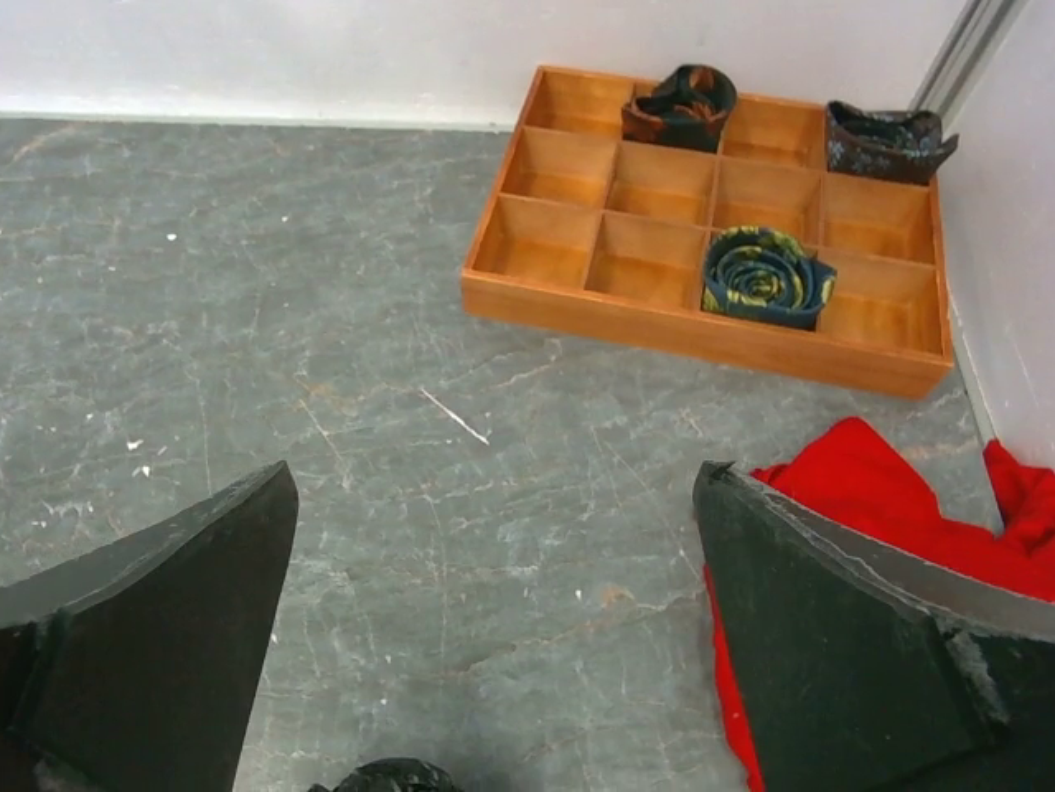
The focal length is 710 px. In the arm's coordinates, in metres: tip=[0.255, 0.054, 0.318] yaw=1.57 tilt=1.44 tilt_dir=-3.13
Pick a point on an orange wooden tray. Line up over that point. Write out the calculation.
Orange wooden tray: pixel (698, 339)
Going straight down, the gripper lands at: (513, 707)
Gap right in the image ≈ 0.135 m
Gap up in the image ≈ 0.243 m
Image right, in the arm's axes = (cos(yaw), sin(yaw)) = (cos(1.57), sin(1.57)) = (0.001, 1.000)
Image up, in the arm's axes = (-sin(yaw), cos(yaw)) = (-1.000, 0.001)
Move = gap right × image right + gap up × image up = 0.135 × (0.001, 1.000) + 0.243 × (-1.000, 0.001) = (-0.243, 0.135) m
Goal = tip + move = (0.255, 0.054) + (-0.243, 0.135) = (0.012, 0.189) m
Distance to move = √((-0.243)² + 0.135²) = 0.278 m
Lined up already (within 0.02 m)? 0.278 ≥ 0.02, so no
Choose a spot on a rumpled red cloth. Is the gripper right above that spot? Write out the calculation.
Rumpled red cloth: pixel (894, 497)
Going straight down, the gripper lands at: (513, 707)
Gap right in the image ≈ 0.245 m
Gap up in the image ≈ 0.121 m
Image right, in the arm's axes = (cos(yaw), sin(yaw)) = (cos(1.57), sin(1.57)) = (0.001, 1.000)
Image up, in the arm's axes = (-sin(yaw), cos(yaw)) = (-1.000, 0.001)
Move = gap right × image right + gap up × image up = 0.245 × (0.001, 1.000) + 0.121 × (-1.000, 0.001) = (-0.121, 0.245) m
Goal = tip + move = (0.255, 0.054) + (-0.121, 0.245) = (0.134, 0.299) m
Distance to move = √((-0.121)² + 0.245²) = 0.273 m
Lined up (within 0.02 m)? 0.273 ≥ 0.02, so no
